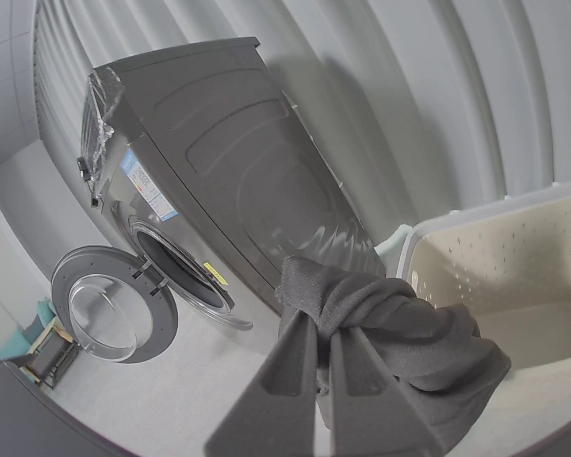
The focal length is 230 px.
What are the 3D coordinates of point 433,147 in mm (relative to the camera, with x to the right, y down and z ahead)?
(478, -250, 614)

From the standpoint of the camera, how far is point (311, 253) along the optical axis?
0.496 meters

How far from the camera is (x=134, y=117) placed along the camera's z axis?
10.44 inches

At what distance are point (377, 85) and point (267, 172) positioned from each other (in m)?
0.410

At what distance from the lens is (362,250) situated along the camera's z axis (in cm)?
67.3

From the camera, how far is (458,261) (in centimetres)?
38.3

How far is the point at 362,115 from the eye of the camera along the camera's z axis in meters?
0.620

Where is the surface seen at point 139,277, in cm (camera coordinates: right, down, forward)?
(-46.3, 16.7, 68.1)

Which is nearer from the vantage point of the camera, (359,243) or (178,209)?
(178,209)

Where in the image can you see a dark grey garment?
(397, 330)

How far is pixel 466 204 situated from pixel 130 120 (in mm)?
948

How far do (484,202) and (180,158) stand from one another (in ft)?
2.797

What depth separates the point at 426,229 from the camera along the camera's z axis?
0.366 meters

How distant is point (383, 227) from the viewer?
2.833 ft

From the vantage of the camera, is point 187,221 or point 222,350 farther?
point 222,350

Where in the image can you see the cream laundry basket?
(548,261)

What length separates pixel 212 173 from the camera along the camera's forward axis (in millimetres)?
352

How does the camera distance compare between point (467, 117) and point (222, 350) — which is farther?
point (222, 350)

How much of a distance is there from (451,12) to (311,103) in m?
0.481
